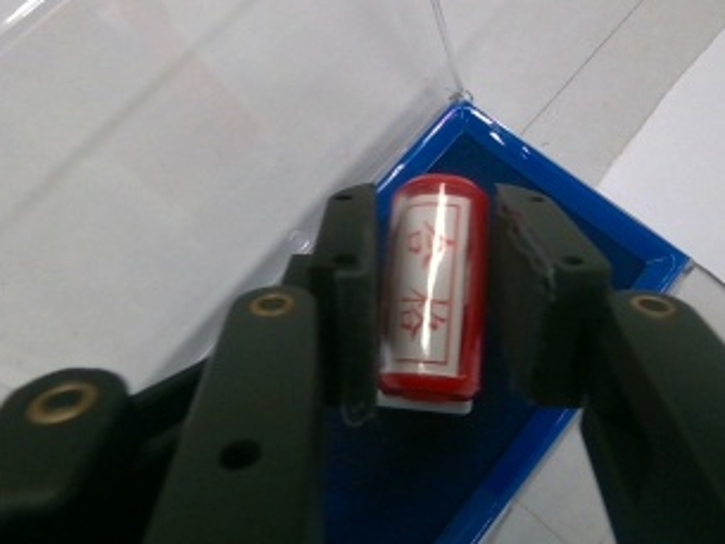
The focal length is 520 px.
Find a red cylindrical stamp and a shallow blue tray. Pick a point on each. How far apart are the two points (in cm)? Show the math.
Red cylindrical stamp: pixel (436, 264), depth ≈ 10.5 cm
Shallow blue tray: pixel (429, 471), depth ≈ 13.0 cm
Difference in the image plane ≈ 5.2 cm
Depth difference = 13.0 − 10.5 = 2.5 cm
Straight-line distance = √(difference in the image plane² + depth difference²) = √(5.2² + 2.5²) = 5.8 cm
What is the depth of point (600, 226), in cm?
14.7
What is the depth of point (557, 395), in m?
0.089
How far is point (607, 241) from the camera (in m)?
0.145
